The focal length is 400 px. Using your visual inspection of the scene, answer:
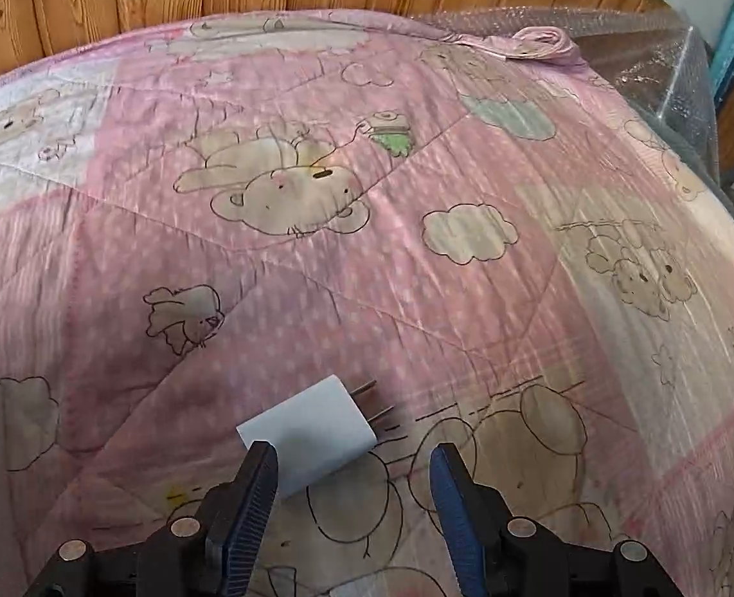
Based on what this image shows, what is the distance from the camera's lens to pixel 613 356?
20.2 centimetres

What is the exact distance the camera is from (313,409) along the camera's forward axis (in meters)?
0.135

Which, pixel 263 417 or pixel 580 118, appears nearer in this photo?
pixel 263 417

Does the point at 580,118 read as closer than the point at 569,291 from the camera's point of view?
No

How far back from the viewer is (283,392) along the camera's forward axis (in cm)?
15.4

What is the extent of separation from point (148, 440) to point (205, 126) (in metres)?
0.208

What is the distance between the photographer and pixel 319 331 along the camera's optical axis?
0.564 ft

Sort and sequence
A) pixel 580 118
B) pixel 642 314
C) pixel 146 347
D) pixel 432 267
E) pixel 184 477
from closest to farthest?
pixel 184 477 < pixel 146 347 < pixel 432 267 < pixel 642 314 < pixel 580 118

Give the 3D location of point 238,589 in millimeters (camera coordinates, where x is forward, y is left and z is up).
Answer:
(61, 26, -59)

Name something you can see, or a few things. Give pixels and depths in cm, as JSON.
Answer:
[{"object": "white charger", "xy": [308, 436], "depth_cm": 13.0}, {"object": "quilt", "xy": [289, 274], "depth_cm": 18.5}]

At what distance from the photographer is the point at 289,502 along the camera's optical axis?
13.1 centimetres

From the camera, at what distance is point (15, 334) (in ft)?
0.451

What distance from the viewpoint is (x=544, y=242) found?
0.786 feet

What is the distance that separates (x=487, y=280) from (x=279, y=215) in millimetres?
117

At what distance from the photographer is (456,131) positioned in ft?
0.955

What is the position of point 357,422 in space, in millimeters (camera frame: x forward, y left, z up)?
(135, 3, -44)

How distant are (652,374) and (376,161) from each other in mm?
226

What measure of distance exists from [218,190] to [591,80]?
20.49 inches
